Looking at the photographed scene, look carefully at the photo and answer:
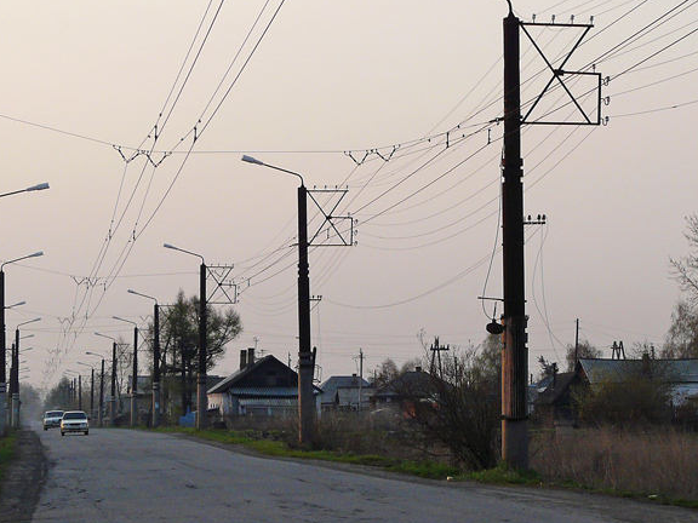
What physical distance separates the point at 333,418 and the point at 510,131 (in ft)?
89.7

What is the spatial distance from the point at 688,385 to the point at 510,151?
49365mm

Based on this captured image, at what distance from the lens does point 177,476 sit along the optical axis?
89.3 feet

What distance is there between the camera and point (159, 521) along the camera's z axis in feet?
53.3

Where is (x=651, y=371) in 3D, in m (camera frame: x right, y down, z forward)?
(17.55, 6.37, 65.98)

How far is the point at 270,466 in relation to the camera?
31765 mm

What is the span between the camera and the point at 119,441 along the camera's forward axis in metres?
58.2

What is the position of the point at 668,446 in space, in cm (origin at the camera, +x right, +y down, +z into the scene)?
(666, 386, 2376)

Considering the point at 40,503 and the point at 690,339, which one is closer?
the point at 40,503

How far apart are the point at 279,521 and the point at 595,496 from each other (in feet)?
21.3

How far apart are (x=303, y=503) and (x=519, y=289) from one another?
7.74 m

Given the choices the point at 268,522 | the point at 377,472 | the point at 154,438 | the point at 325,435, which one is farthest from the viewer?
the point at 154,438

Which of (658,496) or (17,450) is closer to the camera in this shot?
(658,496)

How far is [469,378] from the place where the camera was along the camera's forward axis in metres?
28.3

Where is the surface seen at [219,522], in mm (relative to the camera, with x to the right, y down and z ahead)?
(-1728, 3515, 15755)

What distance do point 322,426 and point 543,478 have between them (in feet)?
76.0

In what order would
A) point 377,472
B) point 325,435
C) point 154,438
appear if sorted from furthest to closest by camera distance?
1. point 154,438
2. point 325,435
3. point 377,472

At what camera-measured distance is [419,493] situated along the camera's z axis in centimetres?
2087

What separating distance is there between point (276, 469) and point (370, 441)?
1248 cm

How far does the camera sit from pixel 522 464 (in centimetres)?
2422

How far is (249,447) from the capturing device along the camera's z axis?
48258mm

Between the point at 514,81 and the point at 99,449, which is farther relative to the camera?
the point at 99,449

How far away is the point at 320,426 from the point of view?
4641 cm
